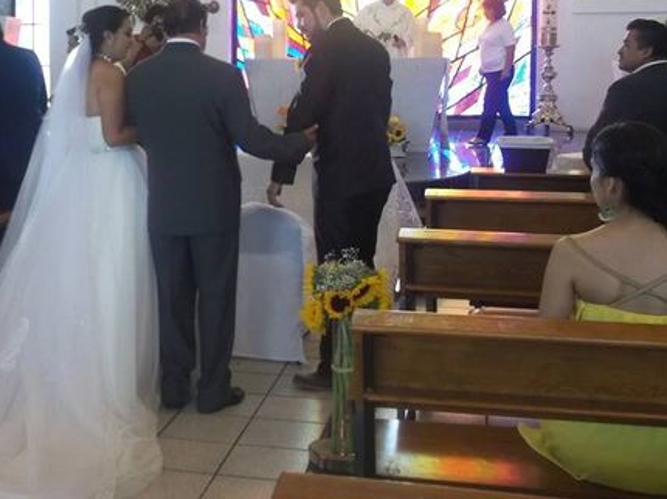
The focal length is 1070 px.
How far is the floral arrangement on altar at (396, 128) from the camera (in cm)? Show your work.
Edge pixels: (396, 115), (397, 145)
Actual size ≈ 21.8 cm
Size in the image = sqrt((397 - 396)^2 + (145 - 115)^2) = 30 px
Depth = focal length * actual size / size in the image = 1070 * 21.8 / 30 = 777.5 cm
